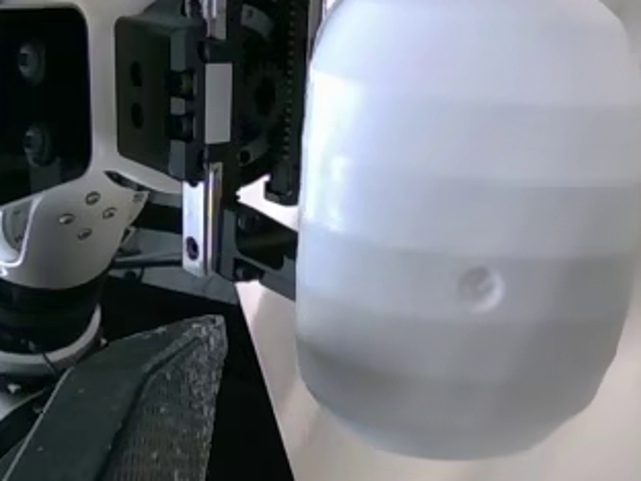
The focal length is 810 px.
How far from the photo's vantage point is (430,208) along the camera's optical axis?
0.09 metres

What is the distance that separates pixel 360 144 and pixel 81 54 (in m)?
0.11

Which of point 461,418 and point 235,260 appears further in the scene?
point 235,260

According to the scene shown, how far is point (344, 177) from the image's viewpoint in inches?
3.82

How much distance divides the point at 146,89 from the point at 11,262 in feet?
0.49

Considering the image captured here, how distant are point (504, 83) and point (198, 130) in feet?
0.33

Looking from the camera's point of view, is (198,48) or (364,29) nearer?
(364,29)

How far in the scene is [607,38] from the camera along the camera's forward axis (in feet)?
0.33

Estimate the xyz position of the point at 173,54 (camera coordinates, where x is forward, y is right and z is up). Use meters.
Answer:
(0.176, -0.031, 0.040)

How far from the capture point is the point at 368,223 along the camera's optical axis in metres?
0.10

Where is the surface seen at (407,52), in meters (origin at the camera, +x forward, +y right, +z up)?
(0.096, 0.010, 0.022)

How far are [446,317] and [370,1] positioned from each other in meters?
0.04

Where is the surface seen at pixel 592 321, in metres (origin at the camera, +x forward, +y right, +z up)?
(0.097, 0.034, -0.010)

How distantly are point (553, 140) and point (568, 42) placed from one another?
13 millimetres

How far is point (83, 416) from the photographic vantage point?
7.0cm

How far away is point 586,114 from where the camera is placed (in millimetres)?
93

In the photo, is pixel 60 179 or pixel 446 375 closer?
pixel 446 375

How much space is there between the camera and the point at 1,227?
0.959 ft

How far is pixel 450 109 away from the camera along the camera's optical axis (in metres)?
0.09

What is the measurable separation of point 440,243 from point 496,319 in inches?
0.45

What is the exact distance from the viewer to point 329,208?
0.10m
